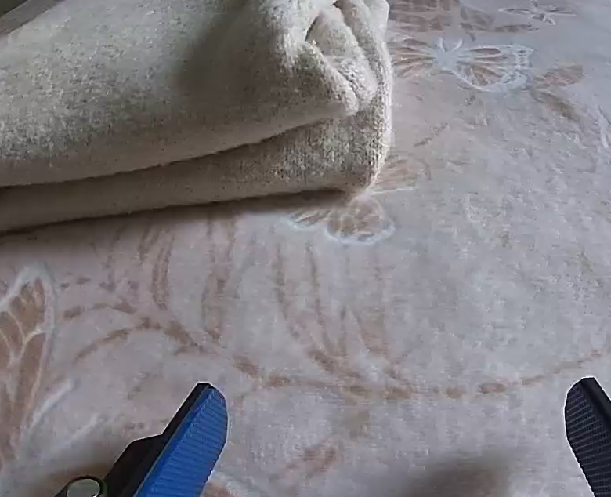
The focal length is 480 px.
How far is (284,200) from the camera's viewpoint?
0.630ft

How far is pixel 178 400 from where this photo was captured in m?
0.136

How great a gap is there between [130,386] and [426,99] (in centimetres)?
19.5

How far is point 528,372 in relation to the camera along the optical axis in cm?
12.4

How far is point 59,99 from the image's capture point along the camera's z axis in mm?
181

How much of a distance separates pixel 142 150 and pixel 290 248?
67mm

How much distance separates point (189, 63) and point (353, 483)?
15.7cm

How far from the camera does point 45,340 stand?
156 millimetres

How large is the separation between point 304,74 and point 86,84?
97mm

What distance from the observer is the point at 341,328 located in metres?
0.146

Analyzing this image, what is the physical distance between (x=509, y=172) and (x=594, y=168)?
4.1 centimetres

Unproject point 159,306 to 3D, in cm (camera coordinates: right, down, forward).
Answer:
(-5.1, 1.9, 16.2)

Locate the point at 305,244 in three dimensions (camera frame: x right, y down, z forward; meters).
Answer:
(0.000, -0.002, 0.174)

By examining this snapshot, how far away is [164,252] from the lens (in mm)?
180

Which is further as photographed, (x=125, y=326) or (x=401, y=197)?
(x=401, y=197)

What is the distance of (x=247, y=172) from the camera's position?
0.183 m

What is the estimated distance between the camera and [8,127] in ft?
0.584

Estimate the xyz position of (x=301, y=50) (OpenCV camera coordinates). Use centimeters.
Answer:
(-0.3, -6.7, 15.7)

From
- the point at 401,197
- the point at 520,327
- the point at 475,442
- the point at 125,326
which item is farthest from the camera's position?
the point at 401,197

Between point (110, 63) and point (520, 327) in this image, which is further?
point (110, 63)

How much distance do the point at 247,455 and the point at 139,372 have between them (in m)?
0.046

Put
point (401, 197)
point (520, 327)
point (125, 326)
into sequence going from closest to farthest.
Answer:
1. point (520, 327)
2. point (125, 326)
3. point (401, 197)
